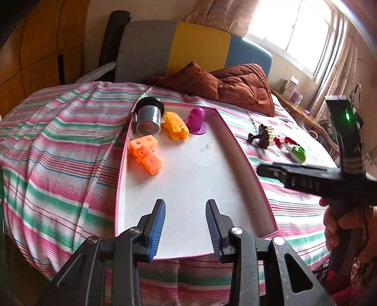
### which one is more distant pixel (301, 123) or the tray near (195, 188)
Pixel (301, 123).

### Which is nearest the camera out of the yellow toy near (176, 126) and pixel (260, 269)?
Pixel (260, 269).

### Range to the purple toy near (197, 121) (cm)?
About 28.3 centimeters.

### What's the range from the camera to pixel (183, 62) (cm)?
About 79.1 centimeters.

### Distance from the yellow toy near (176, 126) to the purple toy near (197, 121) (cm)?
About 5.4 centimeters.

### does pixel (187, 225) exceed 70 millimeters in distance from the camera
Yes.

